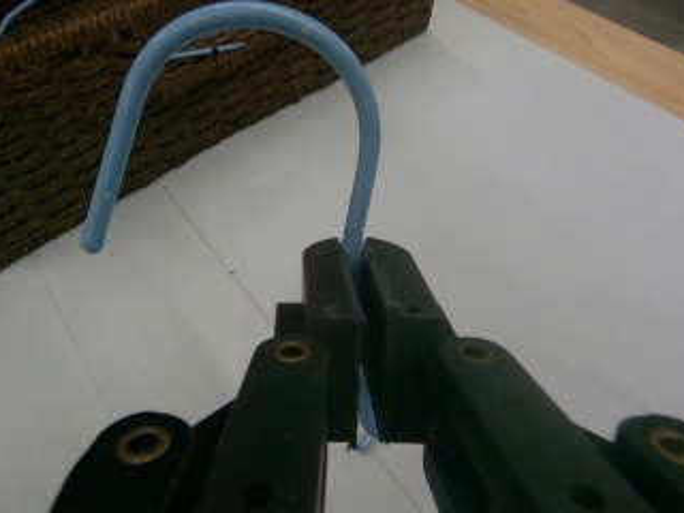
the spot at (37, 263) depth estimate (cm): 27.1
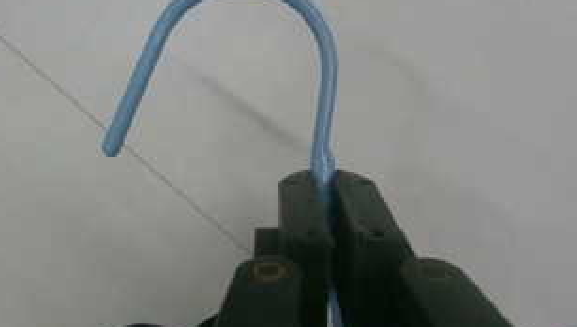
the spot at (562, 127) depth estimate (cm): 15.7
